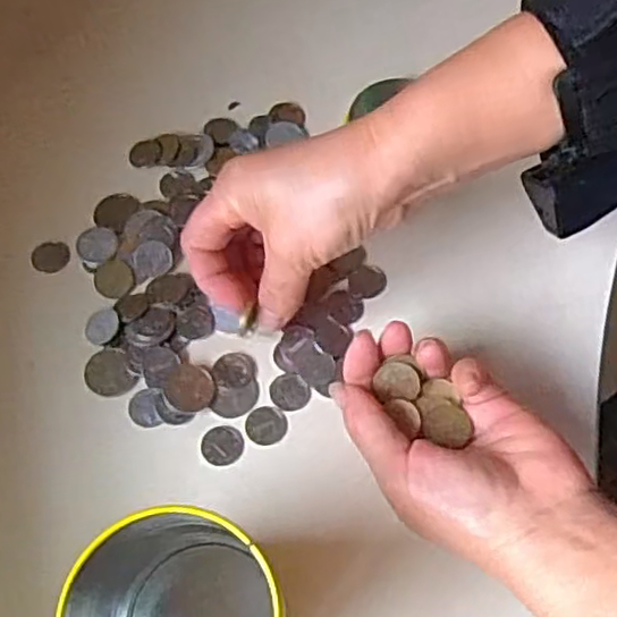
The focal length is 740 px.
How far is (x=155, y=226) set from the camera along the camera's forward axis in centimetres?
38.3

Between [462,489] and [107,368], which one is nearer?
[462,489]

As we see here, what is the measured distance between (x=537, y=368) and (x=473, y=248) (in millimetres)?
70

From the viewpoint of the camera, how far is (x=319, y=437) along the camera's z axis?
34.8cm

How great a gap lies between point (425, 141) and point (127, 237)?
0.568ft

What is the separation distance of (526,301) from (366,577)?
16.1 cm

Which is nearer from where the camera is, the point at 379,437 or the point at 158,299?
the point at 379,437

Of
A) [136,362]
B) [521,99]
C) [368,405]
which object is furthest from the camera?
[136,362]

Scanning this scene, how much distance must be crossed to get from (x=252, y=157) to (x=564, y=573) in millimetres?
200

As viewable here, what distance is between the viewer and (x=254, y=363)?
36.2 centimetres

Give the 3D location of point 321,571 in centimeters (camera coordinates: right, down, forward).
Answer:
(0.6, 11.5, 32.3)

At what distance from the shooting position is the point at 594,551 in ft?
0.826

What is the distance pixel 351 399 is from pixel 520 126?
0.420 feet

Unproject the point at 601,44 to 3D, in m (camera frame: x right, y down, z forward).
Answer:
(0.101, -0.091, 0.255)

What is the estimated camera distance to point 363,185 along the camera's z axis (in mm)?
286

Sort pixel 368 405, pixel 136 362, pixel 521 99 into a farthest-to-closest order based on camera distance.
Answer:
pixel 136 362 > pixel 368 405 > pixel 521 99

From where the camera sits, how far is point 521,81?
271 mm

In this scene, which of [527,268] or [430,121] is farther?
[527,268]

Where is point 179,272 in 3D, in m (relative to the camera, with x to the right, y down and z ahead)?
(-0.066, -0.018, 0.378)

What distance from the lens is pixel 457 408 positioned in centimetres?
32.0

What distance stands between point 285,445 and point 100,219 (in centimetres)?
15.6

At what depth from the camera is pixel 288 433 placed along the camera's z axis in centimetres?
34.9

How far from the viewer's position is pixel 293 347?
363 mm
